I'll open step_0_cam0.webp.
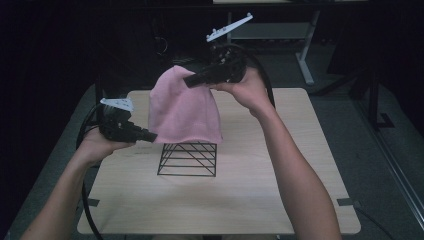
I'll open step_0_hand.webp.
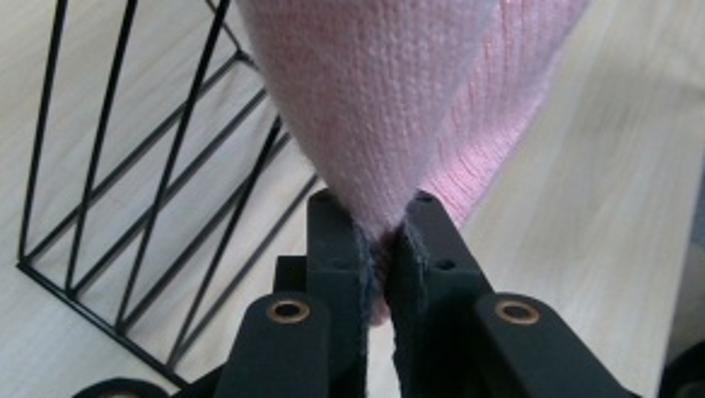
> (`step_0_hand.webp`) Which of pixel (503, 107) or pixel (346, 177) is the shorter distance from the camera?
pixel (346, 177)
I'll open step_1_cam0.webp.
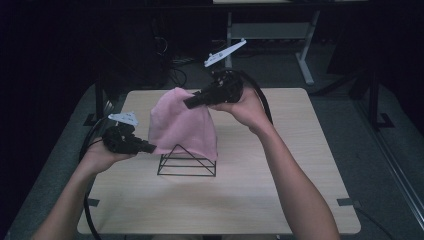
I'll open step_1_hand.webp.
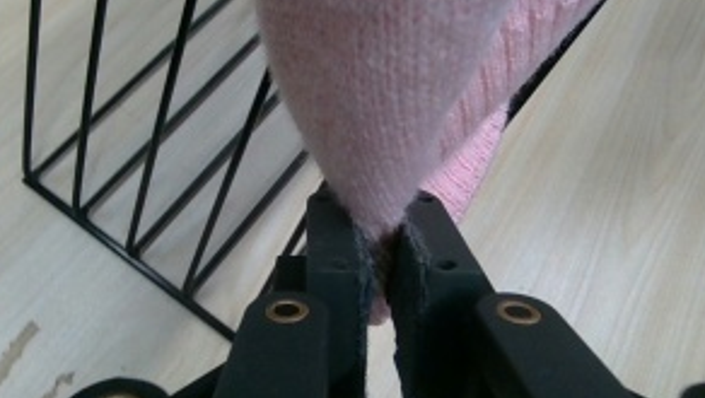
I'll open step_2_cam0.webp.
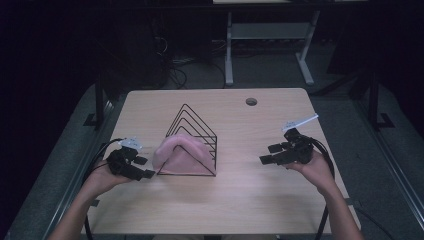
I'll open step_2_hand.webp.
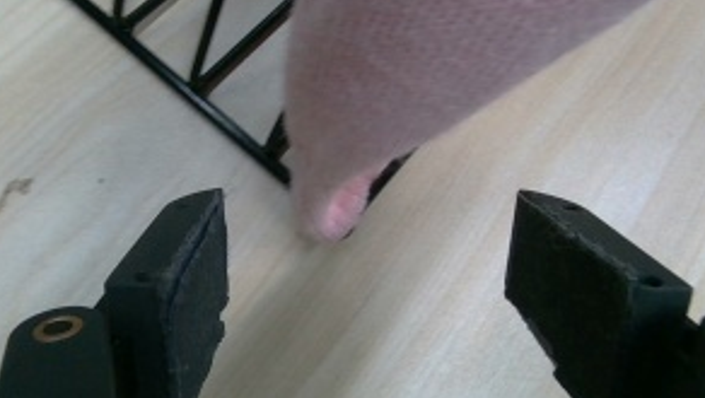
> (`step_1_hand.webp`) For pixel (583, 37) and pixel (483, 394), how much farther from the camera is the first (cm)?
about 27.0cm
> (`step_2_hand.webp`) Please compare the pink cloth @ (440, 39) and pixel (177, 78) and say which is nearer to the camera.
the pink cloth @ (440, 39)
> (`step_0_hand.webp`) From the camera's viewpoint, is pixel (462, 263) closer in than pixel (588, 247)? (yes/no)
yes
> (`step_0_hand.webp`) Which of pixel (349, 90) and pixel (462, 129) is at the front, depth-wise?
pixel (349, 90)
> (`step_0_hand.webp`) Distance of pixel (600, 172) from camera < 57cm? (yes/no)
yes
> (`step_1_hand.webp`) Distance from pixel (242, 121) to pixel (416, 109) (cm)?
about 20.8cm
